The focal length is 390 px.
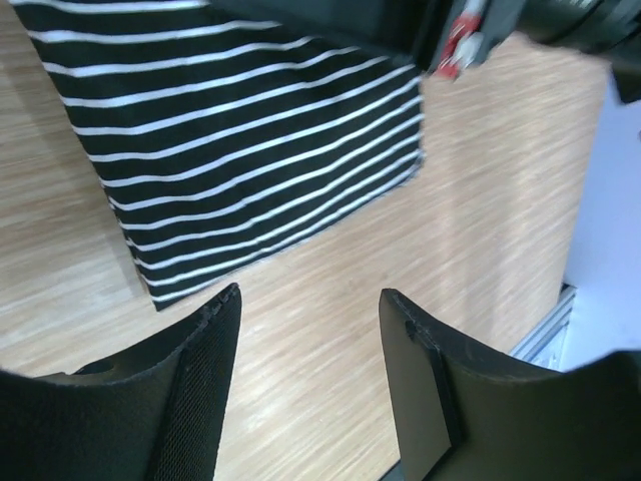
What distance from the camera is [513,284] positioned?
0.471m

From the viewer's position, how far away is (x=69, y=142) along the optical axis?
0.148 m

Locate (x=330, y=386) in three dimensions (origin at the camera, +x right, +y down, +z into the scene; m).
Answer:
(0.007, 0.110, 0.302)

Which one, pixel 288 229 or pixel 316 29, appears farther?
pixel 288 229

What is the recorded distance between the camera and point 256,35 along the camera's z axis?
163 millimetres

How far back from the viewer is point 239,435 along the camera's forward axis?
0.841 feet

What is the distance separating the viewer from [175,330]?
97mm

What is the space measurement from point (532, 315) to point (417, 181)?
1.243 ft

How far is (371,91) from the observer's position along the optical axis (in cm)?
20.9

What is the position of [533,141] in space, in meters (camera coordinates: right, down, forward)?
(0.211, -0.100, 0.388)

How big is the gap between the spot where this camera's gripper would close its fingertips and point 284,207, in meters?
0.065

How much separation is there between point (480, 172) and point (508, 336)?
0.916 feet

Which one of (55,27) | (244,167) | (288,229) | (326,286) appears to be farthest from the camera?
(326,286)

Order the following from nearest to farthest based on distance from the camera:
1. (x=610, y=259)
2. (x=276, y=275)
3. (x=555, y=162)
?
(x=276, y=275) → (x=555, y=162) → (x=610, y=259)

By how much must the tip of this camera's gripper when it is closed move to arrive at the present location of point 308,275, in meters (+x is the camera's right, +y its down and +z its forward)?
(-0.005, 0.002, 0.101)

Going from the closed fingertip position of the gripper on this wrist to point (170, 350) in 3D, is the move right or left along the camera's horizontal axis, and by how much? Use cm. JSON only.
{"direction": "left", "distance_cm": 2.8}

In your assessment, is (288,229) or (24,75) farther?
(288,229)

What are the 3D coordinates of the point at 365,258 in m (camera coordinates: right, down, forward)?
(0.031, 0.011, 0.280)

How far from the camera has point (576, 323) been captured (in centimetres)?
67.6

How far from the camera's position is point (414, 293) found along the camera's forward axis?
1.102 ft

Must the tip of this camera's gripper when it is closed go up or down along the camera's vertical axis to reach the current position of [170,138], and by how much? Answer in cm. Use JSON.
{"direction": "up", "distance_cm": 6.0}

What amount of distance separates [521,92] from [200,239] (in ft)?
1.025

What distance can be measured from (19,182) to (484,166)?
32.6 centimetres

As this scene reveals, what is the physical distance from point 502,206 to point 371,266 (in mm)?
183

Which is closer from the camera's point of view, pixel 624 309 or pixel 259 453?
pixel 259 453

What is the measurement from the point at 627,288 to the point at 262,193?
0.639 meters

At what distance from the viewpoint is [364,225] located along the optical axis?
269mm
